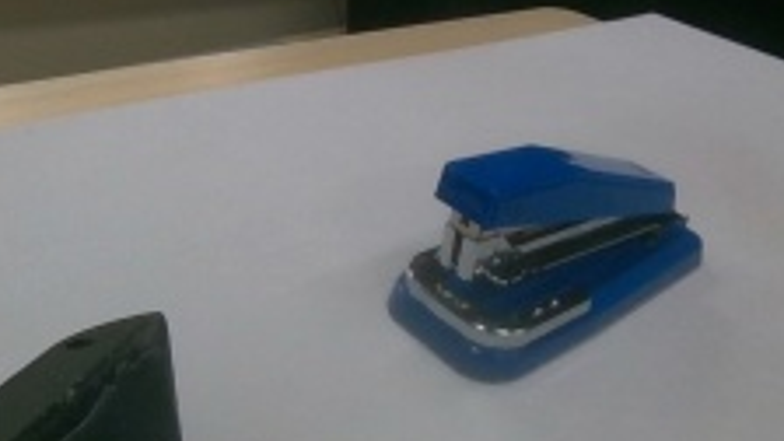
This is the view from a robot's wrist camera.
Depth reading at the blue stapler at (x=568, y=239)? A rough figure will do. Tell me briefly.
Roughly 270 mm from the viewpoint.

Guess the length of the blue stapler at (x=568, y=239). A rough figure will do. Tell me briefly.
106 mm, roughly.

